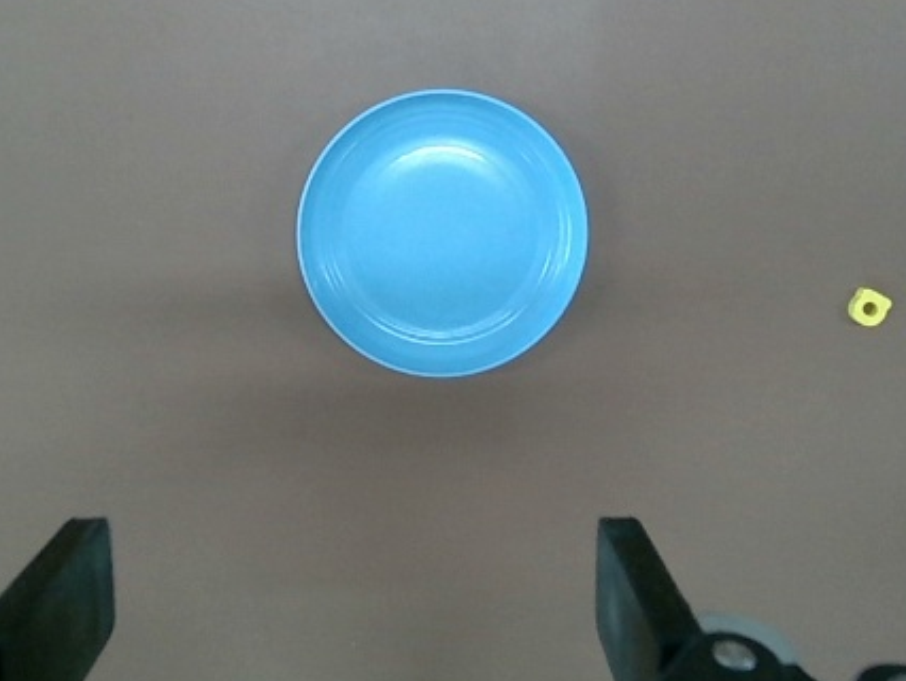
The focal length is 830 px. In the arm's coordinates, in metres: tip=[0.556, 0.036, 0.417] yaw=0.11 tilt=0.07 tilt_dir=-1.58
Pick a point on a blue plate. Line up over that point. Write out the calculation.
Blue plate: pixel (441, 213)
Where the gripper would land: (399, 218)
Offset right in the picture ≈ 0.029 m
Offset up in the picture ≈ 0.003 m
Picture right, in the arm's axes = (cos(yaw), sin(yaw)) = (cos(0.11), sin(0.11)) = (0.994, 0.110)
Picture up, in the arm's axes = (-sin(yaw), cos(yaw)) = (-0.110, 0.994)
Move = offset right · picture right + offset up · picture up = 0.029 · (0.994, 0.110) + 0.003 · (-0.110, 0.994) = (0.028, 0.006) m
Goal = tip + move = (0.556, 0.036) + (0.028, 0.006) = (0.584, 0.042) m
Length of the move = √(0.028² + 0.006²) = 0.029 m
Already lined up (within 0.02 m)? 0.029 ≥ 0.02, so no
